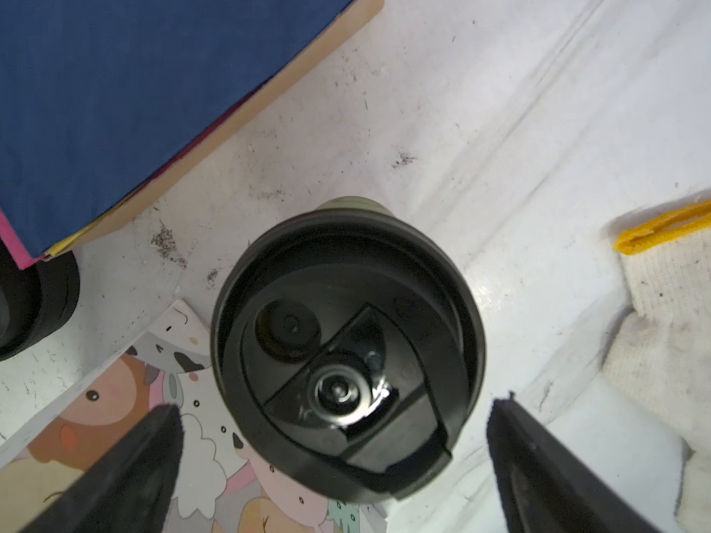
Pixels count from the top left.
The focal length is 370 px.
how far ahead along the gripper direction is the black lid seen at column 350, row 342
0.010 m
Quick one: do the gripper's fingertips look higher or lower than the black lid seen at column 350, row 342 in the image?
lower
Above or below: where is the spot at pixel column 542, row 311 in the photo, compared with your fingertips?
above
